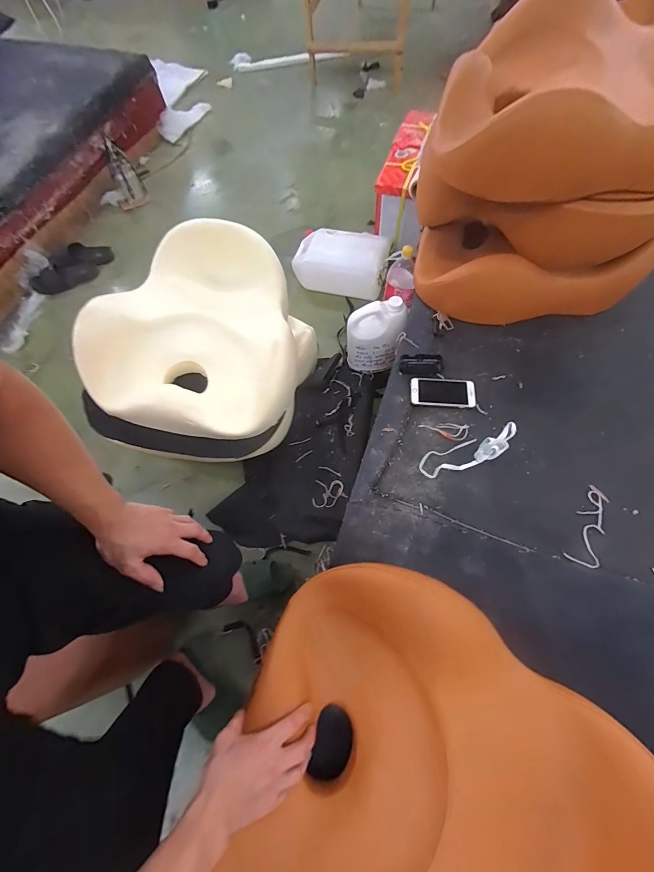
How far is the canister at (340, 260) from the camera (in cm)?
144.3
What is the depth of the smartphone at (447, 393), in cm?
89.2
